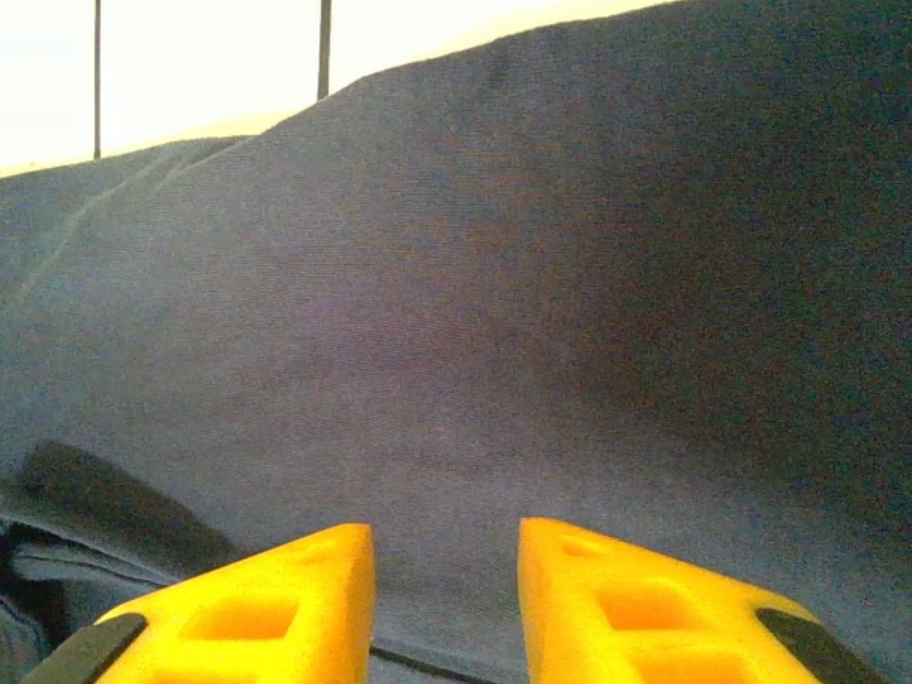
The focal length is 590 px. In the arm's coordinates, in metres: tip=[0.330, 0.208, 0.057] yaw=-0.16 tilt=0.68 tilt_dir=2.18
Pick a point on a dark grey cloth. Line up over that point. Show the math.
Dark grey cloth: pixel (576, 273)
Where the gripper would land: (542, 486)
Error right in the image ~ 0.010 m
Error up in the image ~ 0.046 m
Image right, in the arm's axes = (cos(yaw), sin(yaw)) = (cos(-0.16), sin(-0.16)) = (0.987, -0.159)
Image up, in the arm's axes = (-sin(yaw), cos(yaw)) = (0.159, 0.987)
Move = error right * image right + error up * image up = 0.010 * (0.987, -0.159) + 0.046 * (0.159, 0.987) = (0.017, 0.044) m
Target = tip + move = (0.330, 0.208) + (0.017, 0.044) = (0.347, 0.252) m
Distance to move = sqrt(0.017**2 + 0.044**2) = 0.047 m
Lined up to begin with (within 0.02 m)? 0.047 >= 0.02, so no
